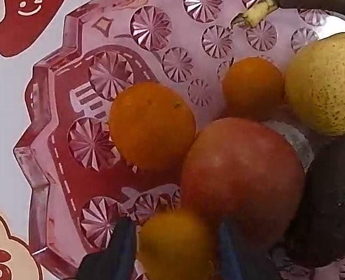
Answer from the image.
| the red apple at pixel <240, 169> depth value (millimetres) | 137 |
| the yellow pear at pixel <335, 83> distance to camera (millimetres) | 150 |
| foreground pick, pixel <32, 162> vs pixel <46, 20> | pixel <32, 162> |
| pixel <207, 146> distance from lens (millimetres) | 147 |
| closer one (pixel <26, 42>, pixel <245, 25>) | pixel <245, 25> |
